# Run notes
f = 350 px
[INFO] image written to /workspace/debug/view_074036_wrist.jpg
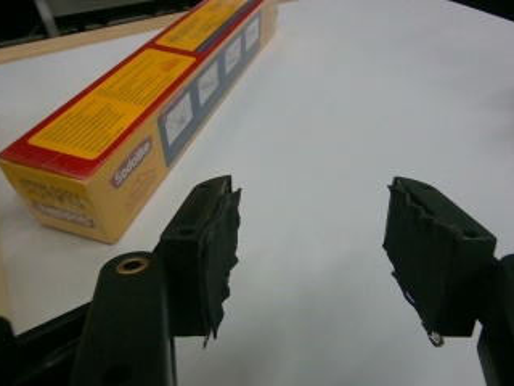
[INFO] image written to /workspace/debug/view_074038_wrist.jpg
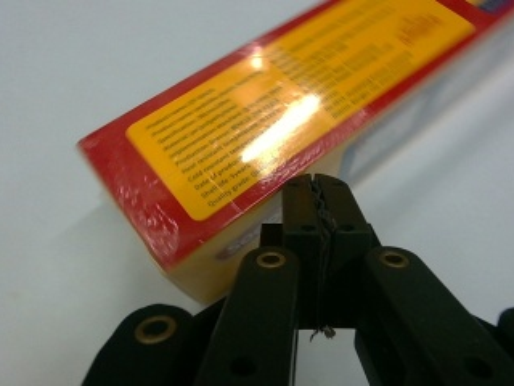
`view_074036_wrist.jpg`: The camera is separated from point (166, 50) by twenty-six centimetres.
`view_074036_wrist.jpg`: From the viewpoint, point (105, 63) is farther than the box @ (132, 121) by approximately seventeen centimetres.
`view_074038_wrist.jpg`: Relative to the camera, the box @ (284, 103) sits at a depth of twelve centimetres.
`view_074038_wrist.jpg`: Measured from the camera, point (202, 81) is thirteen centimetres away.
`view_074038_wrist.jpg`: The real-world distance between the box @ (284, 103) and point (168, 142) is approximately four centimetres.
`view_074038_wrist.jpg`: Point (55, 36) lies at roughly twenty-three centimetres from the camera.
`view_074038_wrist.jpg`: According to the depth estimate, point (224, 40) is twenty-one centimetres from the camera.
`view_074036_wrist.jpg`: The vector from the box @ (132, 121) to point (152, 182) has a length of four centimetres.
